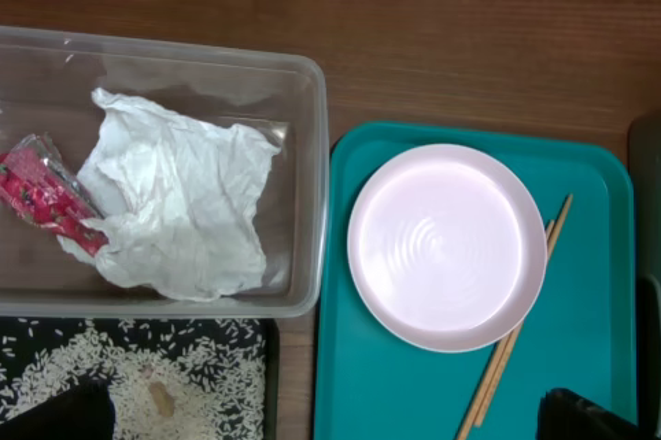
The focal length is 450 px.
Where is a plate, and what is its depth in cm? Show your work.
Location: (446, 239)
Opposite edges: (447, 144), (447, 351)
Size in the image = 351 - 144 = 207 px
Actual size ~ 18.8 cm
Depth = focal length * actual size / size in the image = 450 * 18.8 / 207 = 40.9 cm
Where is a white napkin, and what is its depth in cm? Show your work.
Location: (172, 176)
Opposite edges: (80, 180), (251, 220)
Size in the image = sqrt((251 - 80)**2 + (220 - 180)**2) = 176 px
Actual size ~ 14.5 cm
Depth = focal length * actual size / size in the image = 450 * 14.5 / 176 = 37.1 cm
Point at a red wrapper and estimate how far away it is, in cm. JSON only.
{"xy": [29, 178], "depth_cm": 34.3}
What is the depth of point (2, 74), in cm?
33.7
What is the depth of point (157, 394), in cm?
36.9
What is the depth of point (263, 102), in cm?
38.1
